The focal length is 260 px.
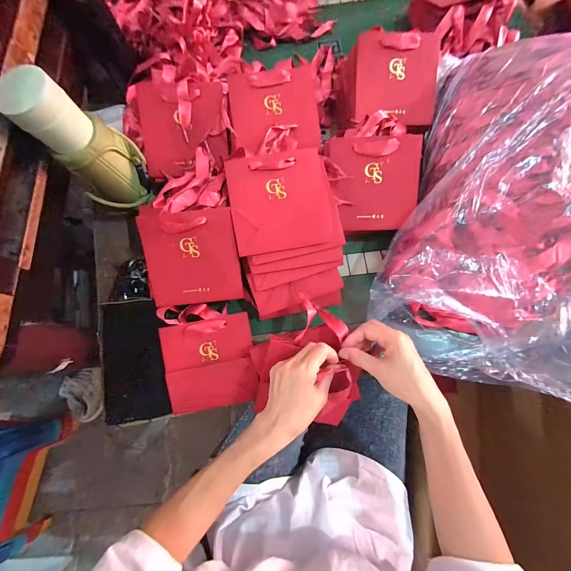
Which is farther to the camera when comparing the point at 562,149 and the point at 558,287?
the point at 558,287

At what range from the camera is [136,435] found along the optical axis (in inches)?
33.90

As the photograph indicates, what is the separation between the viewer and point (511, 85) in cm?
37.8

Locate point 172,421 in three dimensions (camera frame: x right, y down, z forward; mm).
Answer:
(-384, 461, 880)

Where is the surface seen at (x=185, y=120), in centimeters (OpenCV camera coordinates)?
(-16.4, -27.2, 42.5)

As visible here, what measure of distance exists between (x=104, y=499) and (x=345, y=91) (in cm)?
137.8

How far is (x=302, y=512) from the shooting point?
388 mm

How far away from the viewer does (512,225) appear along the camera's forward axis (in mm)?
358

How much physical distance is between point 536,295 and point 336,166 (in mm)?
341

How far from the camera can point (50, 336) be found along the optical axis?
42.41 inches

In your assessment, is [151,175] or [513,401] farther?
[513,401]

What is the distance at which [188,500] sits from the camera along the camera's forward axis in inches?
11.47

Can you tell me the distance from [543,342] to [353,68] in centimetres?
53.8

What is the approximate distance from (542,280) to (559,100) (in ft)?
0.782

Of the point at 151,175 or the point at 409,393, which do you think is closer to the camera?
the point at 409,393

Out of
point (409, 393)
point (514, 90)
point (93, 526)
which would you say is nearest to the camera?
point (409, 393)

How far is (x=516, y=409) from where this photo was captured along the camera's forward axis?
0.681 meters

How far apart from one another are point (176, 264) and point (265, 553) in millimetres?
420

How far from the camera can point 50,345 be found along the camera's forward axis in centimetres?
108.4

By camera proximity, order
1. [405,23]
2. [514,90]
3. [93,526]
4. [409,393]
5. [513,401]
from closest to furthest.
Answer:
1. [409,393]
2. [514,90]
3. [405,23]
4. [513,401]
5. [93,526]

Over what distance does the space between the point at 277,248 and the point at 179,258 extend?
0.149 metres

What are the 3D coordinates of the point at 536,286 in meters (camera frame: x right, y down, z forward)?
(0.354, 0.001, 0.365)

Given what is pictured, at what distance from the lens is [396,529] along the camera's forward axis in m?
0.432
